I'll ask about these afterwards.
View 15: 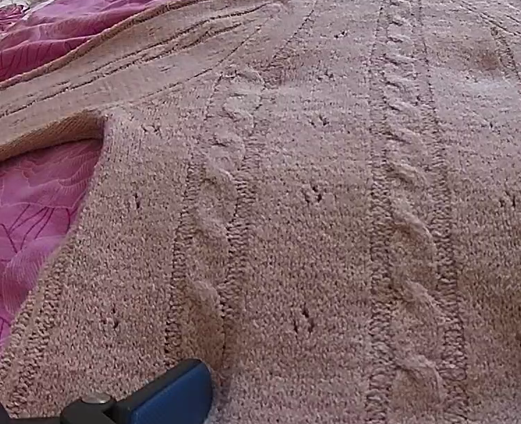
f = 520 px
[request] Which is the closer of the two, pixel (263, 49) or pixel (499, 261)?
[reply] pixel (499, 261)
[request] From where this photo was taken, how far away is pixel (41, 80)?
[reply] 0.360 m
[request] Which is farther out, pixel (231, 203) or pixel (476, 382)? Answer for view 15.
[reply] pixel (231, 203)
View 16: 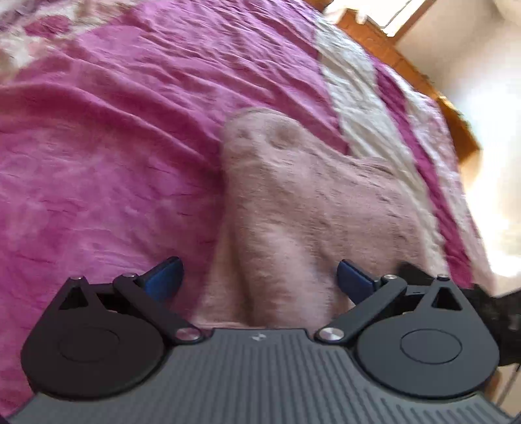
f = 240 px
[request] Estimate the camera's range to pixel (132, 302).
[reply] 0.072 m
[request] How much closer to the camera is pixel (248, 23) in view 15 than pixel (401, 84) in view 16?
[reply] 0.594 m
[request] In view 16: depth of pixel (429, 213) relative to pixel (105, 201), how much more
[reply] 0.277 m
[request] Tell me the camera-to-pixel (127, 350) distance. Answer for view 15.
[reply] 0.157 m
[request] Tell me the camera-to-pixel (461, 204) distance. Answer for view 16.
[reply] 0.664 m
